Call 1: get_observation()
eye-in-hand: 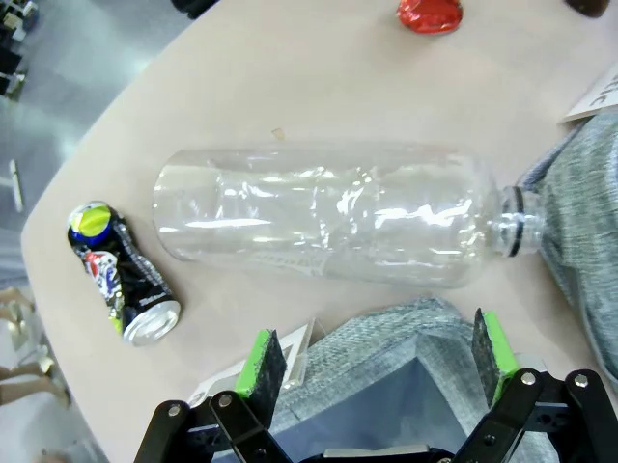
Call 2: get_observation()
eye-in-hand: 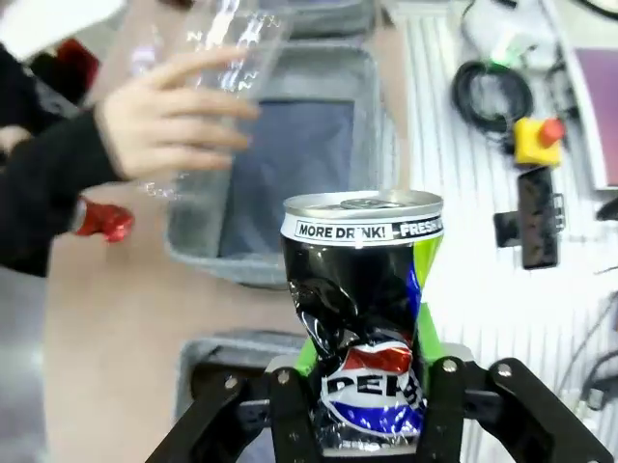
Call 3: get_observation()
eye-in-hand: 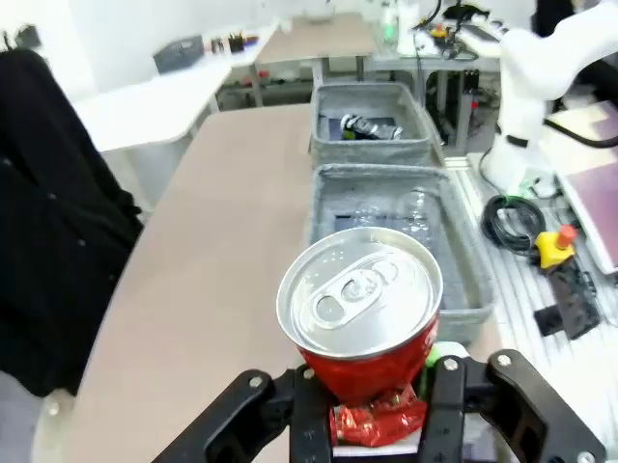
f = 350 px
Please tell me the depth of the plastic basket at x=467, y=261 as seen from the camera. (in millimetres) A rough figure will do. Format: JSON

{"estimate_mm": 432}

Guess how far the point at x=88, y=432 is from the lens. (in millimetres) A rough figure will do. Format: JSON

{"estimate_mm": 359}

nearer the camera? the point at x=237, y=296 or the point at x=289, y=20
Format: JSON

{"estimate": "point at x=237, y=296"}

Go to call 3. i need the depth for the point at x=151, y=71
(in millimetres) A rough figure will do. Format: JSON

{"estimate_mm": 1838}

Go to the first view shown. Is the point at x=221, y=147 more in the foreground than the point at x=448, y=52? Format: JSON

{"estimate": false}

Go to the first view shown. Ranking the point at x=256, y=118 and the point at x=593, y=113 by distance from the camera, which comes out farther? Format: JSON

{"estimate": "point at x=256, y=118"}

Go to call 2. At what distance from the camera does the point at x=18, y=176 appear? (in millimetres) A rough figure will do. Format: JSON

{"estimate_mm": 228}

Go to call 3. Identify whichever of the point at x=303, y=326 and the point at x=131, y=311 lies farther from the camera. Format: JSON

{"estimate": "point at x=131, y=311"}

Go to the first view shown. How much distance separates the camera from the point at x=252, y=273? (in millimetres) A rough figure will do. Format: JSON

{"estimate_mm": 269}

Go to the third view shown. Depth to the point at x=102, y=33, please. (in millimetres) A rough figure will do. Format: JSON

{"estimate_mm": 1388}

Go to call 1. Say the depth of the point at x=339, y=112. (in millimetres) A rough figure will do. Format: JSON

{"estimate_mm": 262}

